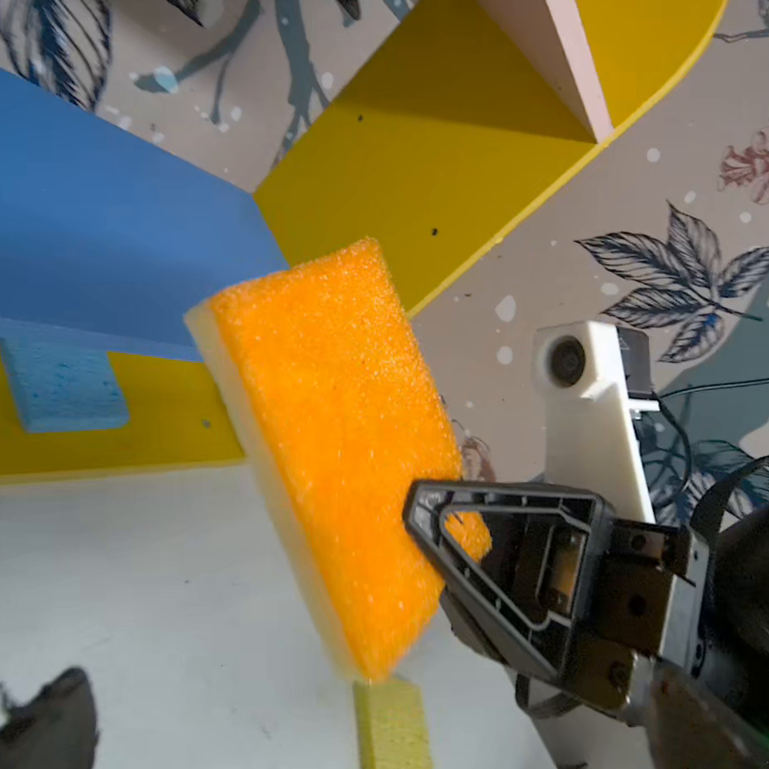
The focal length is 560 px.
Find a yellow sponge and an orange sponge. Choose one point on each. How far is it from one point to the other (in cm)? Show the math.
Yellow sponge: pixel (396, 752), depth ≈ 45.1 cm
Orange sponge: pixel (302, 336), depth ≈ 16.6 cm
Difference across the image ≈ 30.2 cm
Depth difference = 45.1 − 16.6 = 28.5 cm
Straight-line distance = √(difference across the image² + depth difference²) = √(30.2² + 28.5²) = 41.5 cm
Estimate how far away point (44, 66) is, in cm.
49.0
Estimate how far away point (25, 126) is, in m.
0.339
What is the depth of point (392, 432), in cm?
18.4
